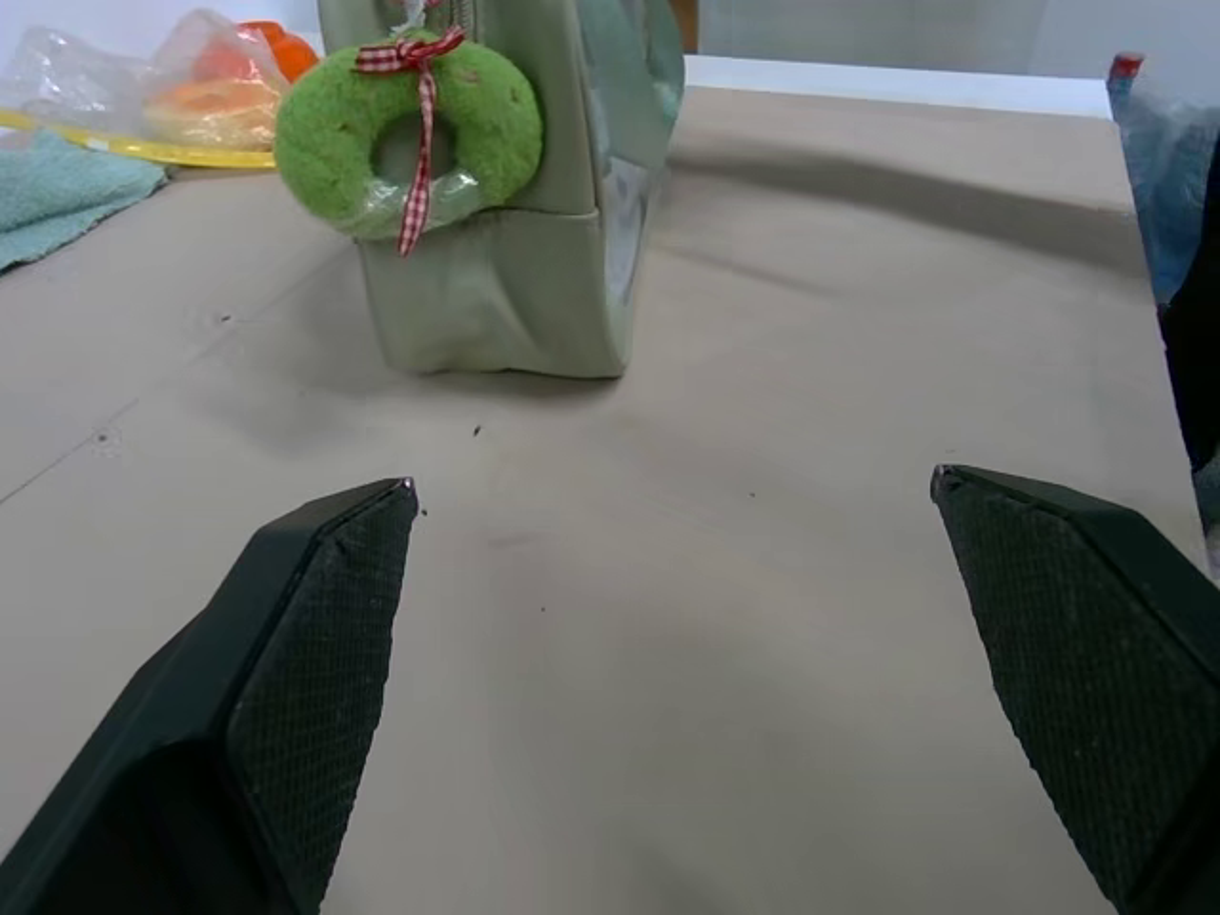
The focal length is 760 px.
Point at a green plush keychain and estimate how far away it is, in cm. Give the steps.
Pixel: (340, 105)
Edges: (294, 192), (523, 75)
Apparent span = √((523 - 294)² + (192 - 75)²) = 257 px
Real span ≈ 7.5 cm
Distance = focal length · real span / apparent span = 760 · 7.5 / 257 = 22.2 cm
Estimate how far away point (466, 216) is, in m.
0.24
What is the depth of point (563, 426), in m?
0.28
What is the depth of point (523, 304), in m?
0.27
